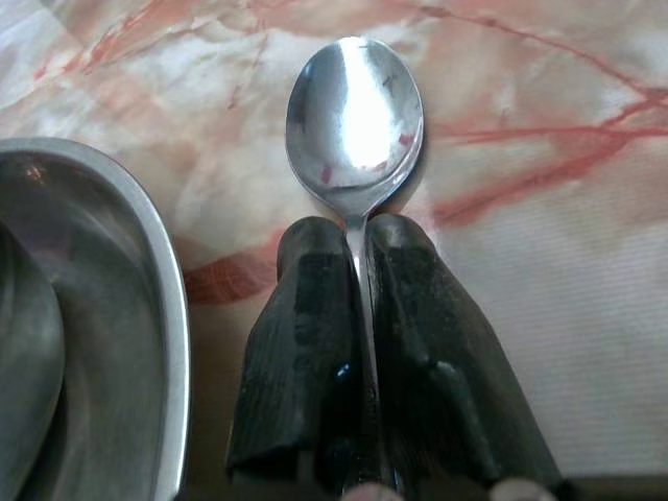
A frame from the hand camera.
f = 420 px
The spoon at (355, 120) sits 12.0 centimeters from the camera.
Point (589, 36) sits 11.4 centimeters from the camera.
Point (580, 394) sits 7.7 centimeters from the camera.
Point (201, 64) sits 17.6 centimeters from the camera.
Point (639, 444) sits 7.1 centimeters from the camera.
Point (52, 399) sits 10.0 centimeters from the camera.
